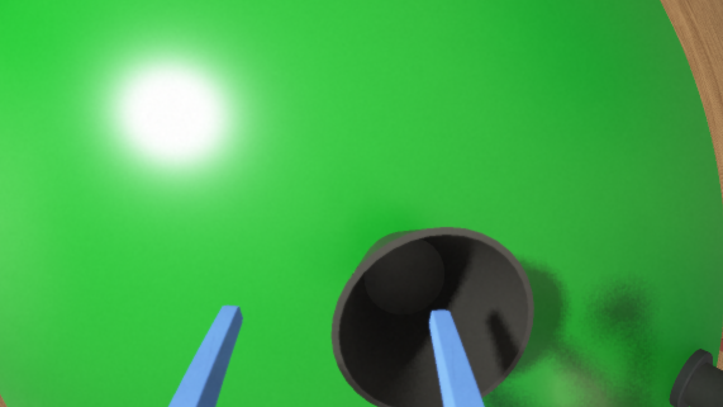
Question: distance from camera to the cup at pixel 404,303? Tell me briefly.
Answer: The cup at pixel 404,303 has a depth from the camera of 8.5 in.

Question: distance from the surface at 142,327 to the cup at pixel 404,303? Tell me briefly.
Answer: Going straight from the surface at 142,327 to the cup at pixel 404,303 covers 8.5 in.

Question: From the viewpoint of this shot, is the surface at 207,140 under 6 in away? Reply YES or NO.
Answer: NO

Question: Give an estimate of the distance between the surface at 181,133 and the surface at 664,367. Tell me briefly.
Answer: The surface at 181,133 and the surface at 664,367 are 22.0 in apart.

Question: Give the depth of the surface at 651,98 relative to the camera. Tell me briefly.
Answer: Measured from the camera, the surface at 651,98 is 8.7 in away.

